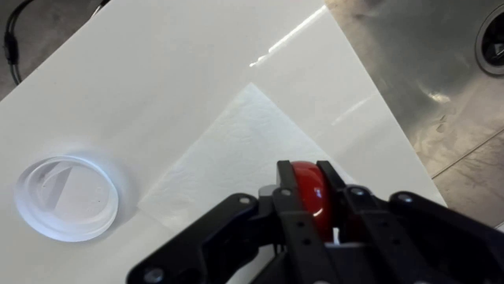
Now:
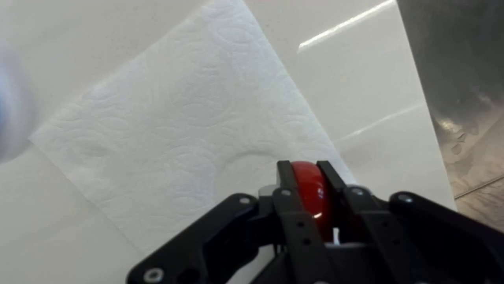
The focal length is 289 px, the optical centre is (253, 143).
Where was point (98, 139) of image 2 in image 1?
[181, 197]
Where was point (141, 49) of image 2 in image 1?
[200, 135]
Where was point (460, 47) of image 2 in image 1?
[427, 49]
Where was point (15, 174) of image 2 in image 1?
[130, 231]
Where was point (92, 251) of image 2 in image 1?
hidden
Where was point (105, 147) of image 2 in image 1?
[186, 201]
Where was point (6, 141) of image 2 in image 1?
[123, 211]
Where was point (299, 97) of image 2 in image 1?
[310, 141]
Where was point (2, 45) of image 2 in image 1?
[111, 152]
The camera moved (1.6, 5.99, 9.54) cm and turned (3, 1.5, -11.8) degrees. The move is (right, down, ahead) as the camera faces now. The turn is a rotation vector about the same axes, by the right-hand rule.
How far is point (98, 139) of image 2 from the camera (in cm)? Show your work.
In image 1: (181, 197)
Lens distortion: small
Corrected for the turn = (181, 197) rotated by (-3, -1.5, 11.8) degrees = (161, 196)
Disparity in x = 161 - 98 = 63 px
Pixels from centre = 161 - 253 = -92 px
Depth = (focal length * move right - pixels from centre * move ahead) / disparity = (289 * 1.6 - (-92) * 9.54) / 63 = (462.4 - (-877.68)) / 63 = 1340.08 / 63 = 21.3 cm
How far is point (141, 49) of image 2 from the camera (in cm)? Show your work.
In image 1: (200, 135)
Lens distortion: small
Corrected for the turn = (200, 135) rotated by (-3, -1.5, 11.8) degrees = (193, 139)
Disparity in y = 139 - 49 = 90 px
Pixels from centre = 139 - 143 = -4 px
Depth = (focal length * move down - pixels from centre * move ahead) / disparity = (289 * 5.99 - (-4) * 9.54) / 90 = (1731.11 - (-38.16)) / 90 = 1769.27 / 90 = 19.7 cm
